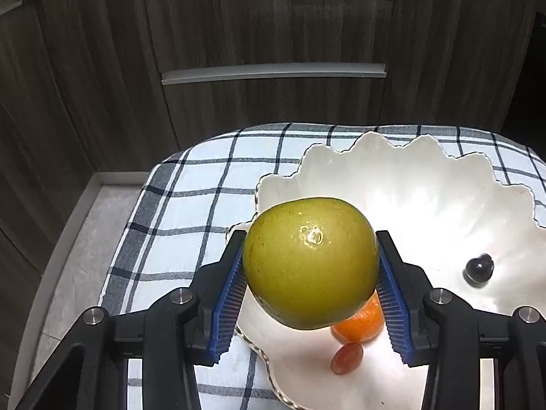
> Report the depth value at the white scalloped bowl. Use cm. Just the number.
29.9
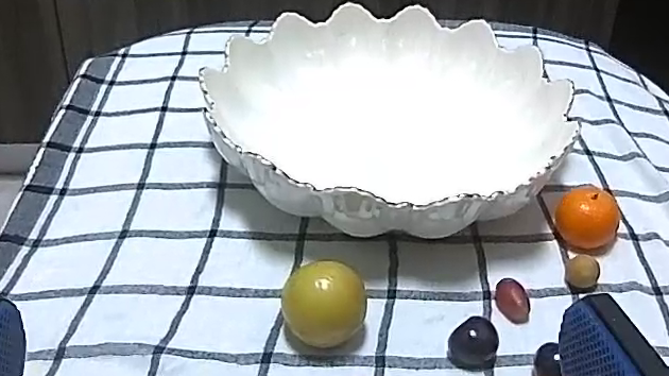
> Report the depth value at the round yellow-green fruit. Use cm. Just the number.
33.5
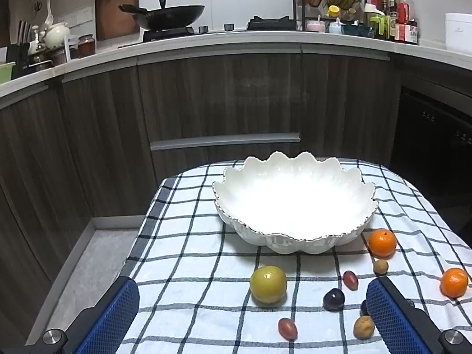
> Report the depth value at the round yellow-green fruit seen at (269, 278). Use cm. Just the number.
32.6
